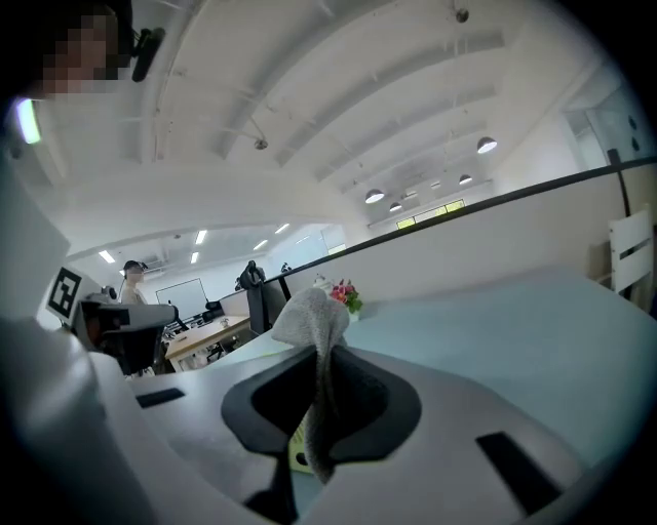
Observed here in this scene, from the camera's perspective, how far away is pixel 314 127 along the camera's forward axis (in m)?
2.550

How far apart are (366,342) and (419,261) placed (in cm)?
33.5

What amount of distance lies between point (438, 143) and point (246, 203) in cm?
545.7

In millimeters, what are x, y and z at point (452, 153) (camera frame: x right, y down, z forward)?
(3941, -3587, 3464)

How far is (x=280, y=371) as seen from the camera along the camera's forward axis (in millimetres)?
68

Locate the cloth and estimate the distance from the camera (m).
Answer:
[313,338], 0.097 m

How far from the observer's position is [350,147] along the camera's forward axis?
3414mm

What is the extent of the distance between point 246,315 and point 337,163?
4.326m

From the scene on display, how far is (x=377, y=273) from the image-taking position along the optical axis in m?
0.603

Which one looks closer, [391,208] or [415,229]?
[415,229]

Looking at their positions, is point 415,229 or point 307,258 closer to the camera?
point 415,229

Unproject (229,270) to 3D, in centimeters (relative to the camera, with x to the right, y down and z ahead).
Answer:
(-343.6, 15.5, 483.5)

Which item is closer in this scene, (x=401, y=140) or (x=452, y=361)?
(x=452, y=361)

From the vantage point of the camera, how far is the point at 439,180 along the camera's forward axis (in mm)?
4347

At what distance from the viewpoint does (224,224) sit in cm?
221.7

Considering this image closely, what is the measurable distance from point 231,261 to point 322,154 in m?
4.501

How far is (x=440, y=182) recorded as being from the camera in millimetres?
4350

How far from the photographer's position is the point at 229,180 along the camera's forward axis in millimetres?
2342

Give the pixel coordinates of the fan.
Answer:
(298,452)
